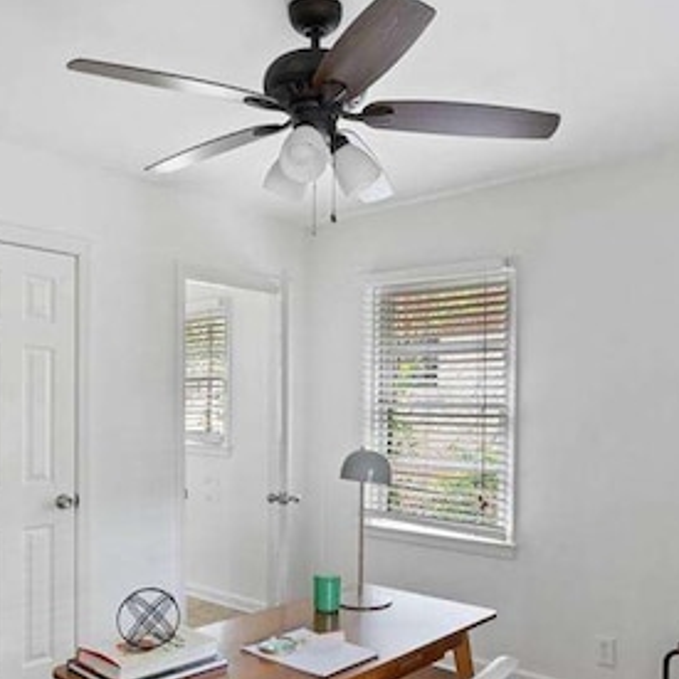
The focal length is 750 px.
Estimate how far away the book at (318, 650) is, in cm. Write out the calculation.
Edge pixels: (245, 646), (375, 659)
True size ≈ 34.8 cm
Size in pixels = sqrt((375 - 245)^2 + (659 - 646)^2) = 131 px
Distance = focal length * true size / size in pixels = 750 * 34.8 / 131 = 199.2 cm
